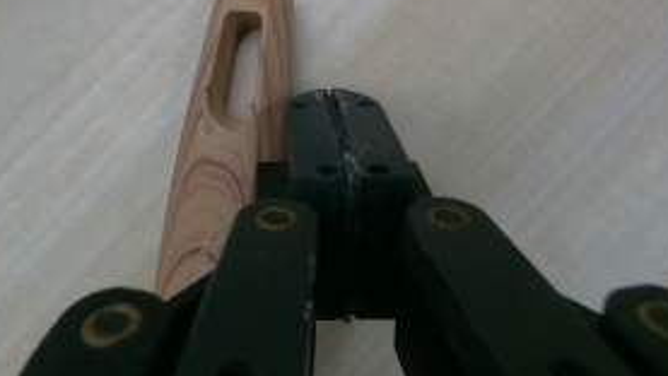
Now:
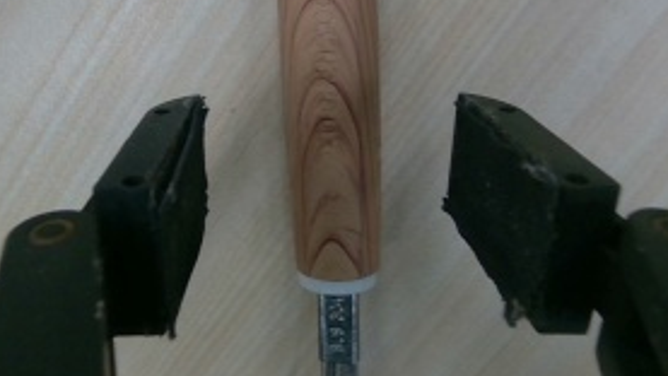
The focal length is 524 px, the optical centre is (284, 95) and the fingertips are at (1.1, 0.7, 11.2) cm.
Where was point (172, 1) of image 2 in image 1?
[39, 202]
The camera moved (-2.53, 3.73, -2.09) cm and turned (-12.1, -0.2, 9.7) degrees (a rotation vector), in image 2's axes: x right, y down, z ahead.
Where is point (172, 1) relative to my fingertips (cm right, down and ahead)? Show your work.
Match in image 1: (39, 202)
Lens distortion: small
With the camera's turn undone = (39, 202) rotated by (12.1, 0.2, -9.7) degrees = (60, 129)
Disparity in y = 129 − 1 = 128 px
Pixels from centre = 129 − 95 = 34 px
Depth = (focal length × move down − pixels from centre × move ahead) ÷ disparity = (524 × 3.73 − 34 × (-2.09)) ÷ 128 = (1954.52 − (-71.06)) ÷ 128 = 2025.58 ÷ 128 = 15.8 cm
Right of the camera = (x − centre x) × depth ÷ focal length = (172 − 284) × 15.8 ÷ 524 = -3.4 cm
Down from the camera = (y − centre y) × depth ÷ focal length = (1 − 95) × 15.8 ÷ 524 = -2.8 cm
Offset = (right, down, depth) − fingertips = (-3.4, -2.8, 15.8) − (1.1, 0.7, 11.2) = (-4.5, -3.5, 4.6) cm
Between the fingers? no
